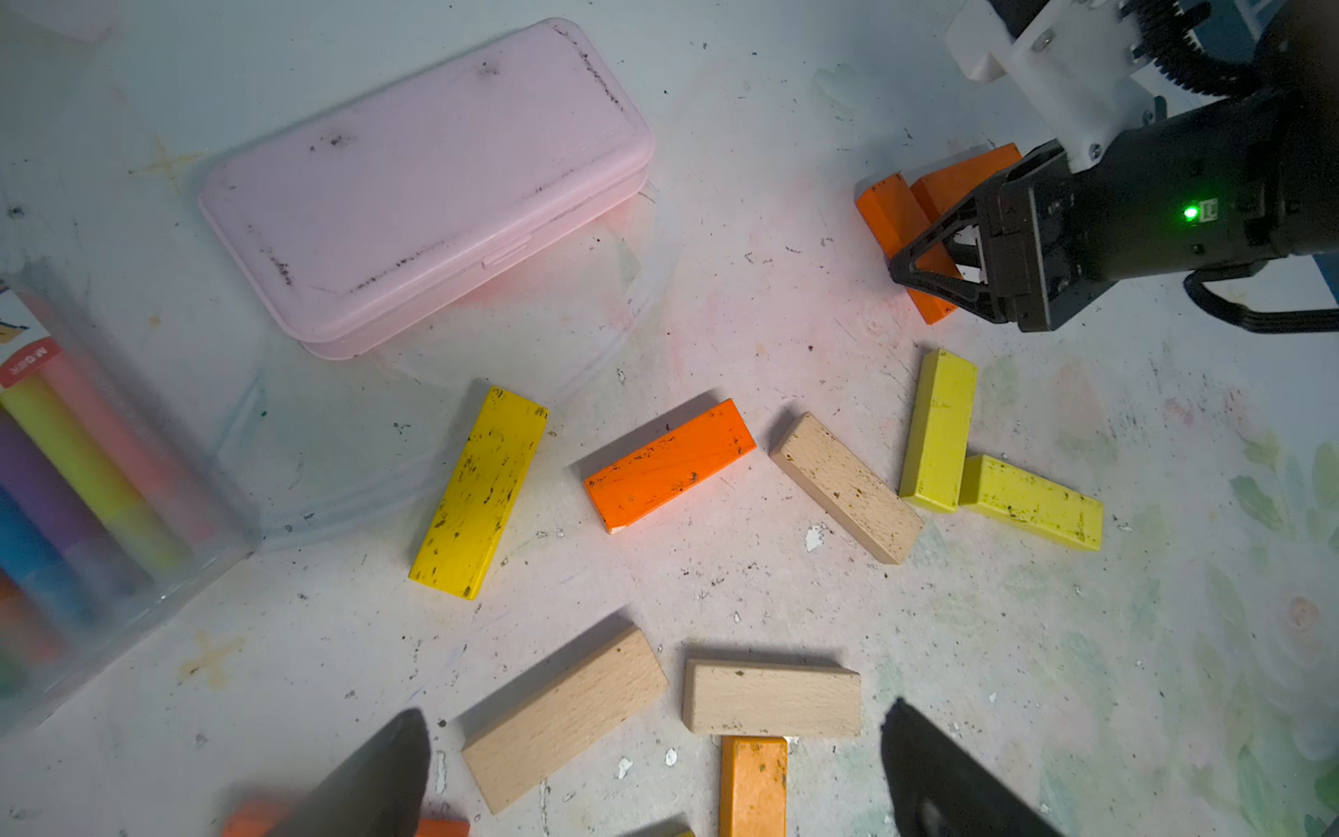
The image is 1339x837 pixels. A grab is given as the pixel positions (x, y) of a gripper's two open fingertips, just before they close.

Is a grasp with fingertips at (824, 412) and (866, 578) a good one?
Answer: Yes

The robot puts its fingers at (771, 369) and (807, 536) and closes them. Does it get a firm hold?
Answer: No

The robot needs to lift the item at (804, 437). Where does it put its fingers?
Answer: [[817, 527], [865, 453]]

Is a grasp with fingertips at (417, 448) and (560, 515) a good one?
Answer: Yes

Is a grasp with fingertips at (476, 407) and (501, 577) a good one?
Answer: No

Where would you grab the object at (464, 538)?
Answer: [[433, 470], [538, 511]]

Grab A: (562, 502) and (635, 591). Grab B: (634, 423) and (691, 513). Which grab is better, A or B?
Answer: B

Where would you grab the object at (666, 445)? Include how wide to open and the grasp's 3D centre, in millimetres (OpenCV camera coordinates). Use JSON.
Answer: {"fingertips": [[646, 421], [693, 511]], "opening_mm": 50, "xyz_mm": [7, 9, 245]}

